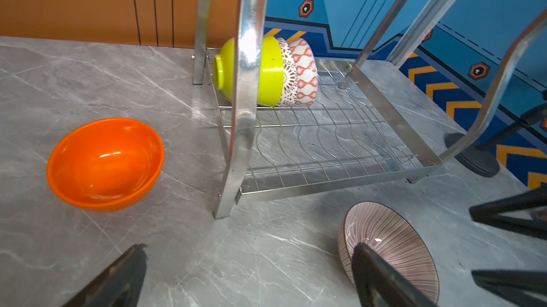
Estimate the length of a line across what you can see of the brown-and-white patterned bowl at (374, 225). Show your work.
Real size ≈ 11.8 cm
Edge pixels: (338, 235), (432, 259)
Size in pixels = √((432 - 338)² + (259 - 235)²) = 97 px
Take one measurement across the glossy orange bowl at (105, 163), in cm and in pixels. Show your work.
Real size ≈ 11.1 cm
Edge pixels: (93, 210), (116, 118)
Size in pixels = √((116 - 93)² + (210 - 118)²) = 95 px
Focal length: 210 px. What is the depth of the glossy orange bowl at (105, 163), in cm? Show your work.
Distance from the camera = focal length · real size / size in pixels = 210 · 11.1 / 95 = 24.5 cm
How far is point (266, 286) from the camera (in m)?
0.248
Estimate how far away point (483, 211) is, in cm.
19.5
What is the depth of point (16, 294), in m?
0.196
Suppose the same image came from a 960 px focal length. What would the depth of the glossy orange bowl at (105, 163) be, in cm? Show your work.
Distance from the camera = focal length · real size / size in pixels = 960 · 11.1 / 95 = 112.2 cm
